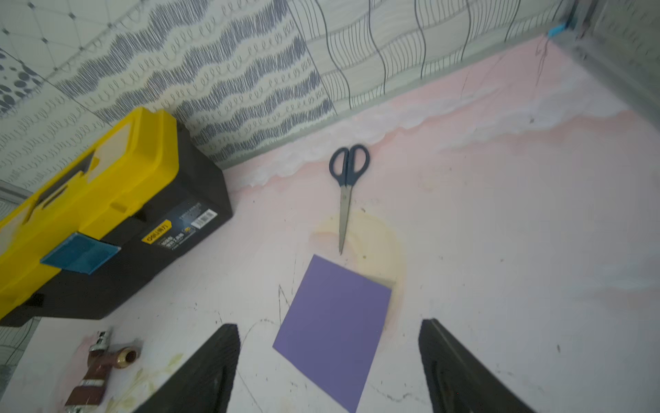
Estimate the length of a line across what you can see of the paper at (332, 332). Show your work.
Physical span ≈ 11.8 cm
Endpoints: (287, 312), (374, 352)
Span in pixels = sqrt((374 - 287)^2 + (352 - 312)^2) = 96 px
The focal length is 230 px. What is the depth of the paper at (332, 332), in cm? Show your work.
Distance from the camera = focal length * physical span / span in pixels = 230 * 11.8 / 96 = 28.3 cm
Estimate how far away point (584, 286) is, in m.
0.205
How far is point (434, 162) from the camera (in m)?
0.323
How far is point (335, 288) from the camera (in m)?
0.296
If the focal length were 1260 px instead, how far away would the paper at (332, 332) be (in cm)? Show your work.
Distance from the camera = focal length * physical span / span in pixels = 1260 * 11.8 / 96 = 154.9 cm
